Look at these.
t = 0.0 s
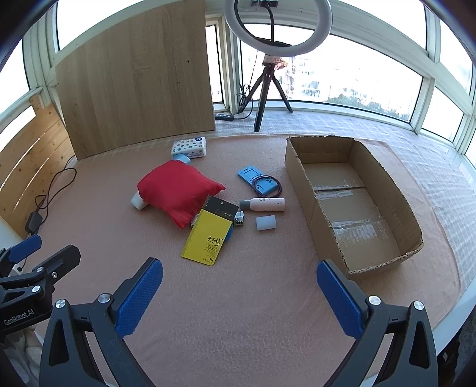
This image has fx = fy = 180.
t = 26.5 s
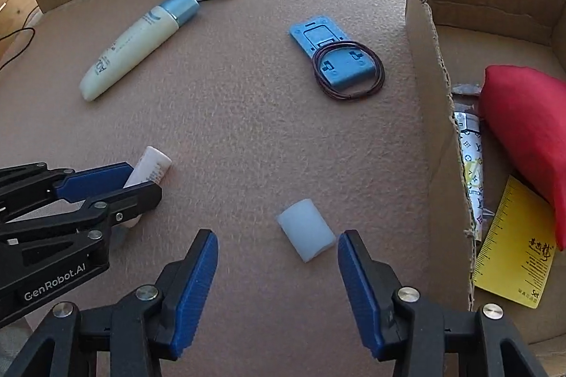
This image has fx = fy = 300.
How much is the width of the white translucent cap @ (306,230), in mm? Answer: Around 21 millimeters.
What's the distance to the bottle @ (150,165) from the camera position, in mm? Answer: Around 180 millimeters.
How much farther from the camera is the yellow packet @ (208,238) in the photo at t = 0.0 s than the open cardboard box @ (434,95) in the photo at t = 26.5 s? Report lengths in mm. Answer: 107 millimeters.
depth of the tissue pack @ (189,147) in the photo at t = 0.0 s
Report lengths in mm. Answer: Around 368 millimeters.
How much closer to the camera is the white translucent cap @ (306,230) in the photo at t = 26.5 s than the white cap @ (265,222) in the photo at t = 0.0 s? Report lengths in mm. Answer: 114 millimeters.
